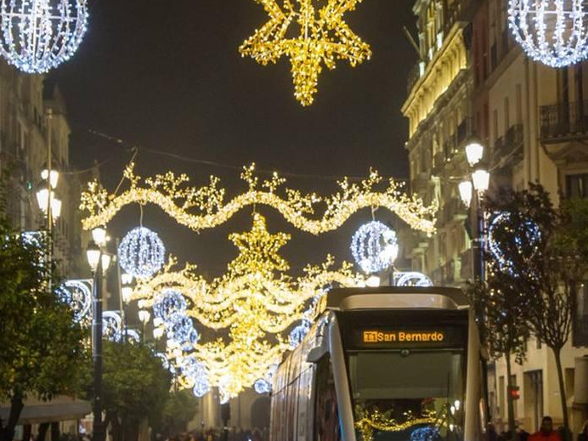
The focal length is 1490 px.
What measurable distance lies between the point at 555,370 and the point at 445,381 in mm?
30742

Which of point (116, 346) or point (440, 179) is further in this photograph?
point (440, 179)

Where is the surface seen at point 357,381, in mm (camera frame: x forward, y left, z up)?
(19486, -825, -2100)

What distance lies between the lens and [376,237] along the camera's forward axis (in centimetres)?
5087

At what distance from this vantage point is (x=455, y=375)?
770 inches

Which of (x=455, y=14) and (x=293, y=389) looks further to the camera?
(x=455, y=14)

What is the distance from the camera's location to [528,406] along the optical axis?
2109 inches

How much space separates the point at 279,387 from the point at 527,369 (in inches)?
920

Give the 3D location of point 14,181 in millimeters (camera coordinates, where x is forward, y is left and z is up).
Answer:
(66020, 12283, 1720)

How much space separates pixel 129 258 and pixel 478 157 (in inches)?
710

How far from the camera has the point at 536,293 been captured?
109 ft

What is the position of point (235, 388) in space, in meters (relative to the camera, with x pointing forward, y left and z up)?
(72.94, 2.82, -8.17)

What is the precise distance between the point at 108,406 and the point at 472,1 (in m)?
22.2

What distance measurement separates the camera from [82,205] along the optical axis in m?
40.2

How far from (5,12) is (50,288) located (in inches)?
405

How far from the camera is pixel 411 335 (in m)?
19.8

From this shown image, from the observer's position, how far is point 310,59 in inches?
715

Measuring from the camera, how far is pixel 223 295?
177ft

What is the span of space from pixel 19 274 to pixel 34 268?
222 cm

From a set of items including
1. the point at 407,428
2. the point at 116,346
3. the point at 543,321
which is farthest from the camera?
the point at 116,346

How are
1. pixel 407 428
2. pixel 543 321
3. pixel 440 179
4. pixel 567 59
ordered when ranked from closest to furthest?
pixel 407 428
pixel 567 59
pixel 543 321
pixel 440 179

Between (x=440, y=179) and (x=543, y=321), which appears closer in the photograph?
(x=543, y=321)

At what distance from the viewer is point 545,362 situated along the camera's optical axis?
50.2 meters
